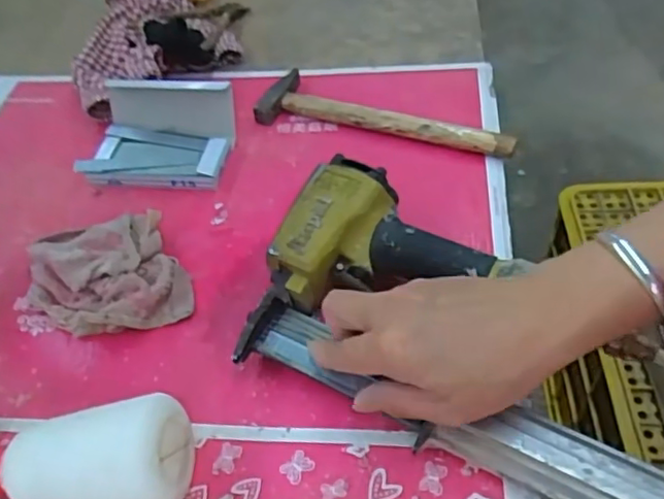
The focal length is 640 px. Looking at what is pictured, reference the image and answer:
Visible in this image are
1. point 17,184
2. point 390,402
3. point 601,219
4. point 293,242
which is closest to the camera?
point 390,402

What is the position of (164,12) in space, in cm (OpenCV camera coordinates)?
(-19.5, -27.5, 74.7)

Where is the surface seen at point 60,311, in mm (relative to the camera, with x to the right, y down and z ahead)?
(-206, 47, 488)

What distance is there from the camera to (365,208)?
450 millimetres

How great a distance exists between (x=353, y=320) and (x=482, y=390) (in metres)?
0.08

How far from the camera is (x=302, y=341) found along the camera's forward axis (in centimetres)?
42.6

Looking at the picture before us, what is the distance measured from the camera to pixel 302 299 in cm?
43.8

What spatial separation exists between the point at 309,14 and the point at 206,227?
14.01 inches

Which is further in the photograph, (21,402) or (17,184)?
(17,184)

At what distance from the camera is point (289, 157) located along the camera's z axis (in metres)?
0.60

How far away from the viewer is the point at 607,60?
1.85m

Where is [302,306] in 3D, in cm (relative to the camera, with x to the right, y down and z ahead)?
(-2.0, 3.9, 44.3)

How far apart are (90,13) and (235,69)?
343 mm

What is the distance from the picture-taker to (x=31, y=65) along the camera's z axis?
0.91m

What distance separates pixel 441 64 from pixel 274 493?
18.46 inches

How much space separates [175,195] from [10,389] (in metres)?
0.21

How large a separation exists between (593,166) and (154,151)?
125.4 cm

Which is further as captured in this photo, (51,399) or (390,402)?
(51,399)

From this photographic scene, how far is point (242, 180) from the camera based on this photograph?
1.899 ft

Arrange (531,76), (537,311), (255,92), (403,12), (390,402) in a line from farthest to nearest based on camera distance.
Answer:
(531,76) > (403,12) > (255,92) > (390,402) > (537,311)

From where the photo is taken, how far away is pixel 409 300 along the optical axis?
1.150 ft

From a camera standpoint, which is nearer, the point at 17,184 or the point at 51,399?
the point at 51,399

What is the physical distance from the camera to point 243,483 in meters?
0.38
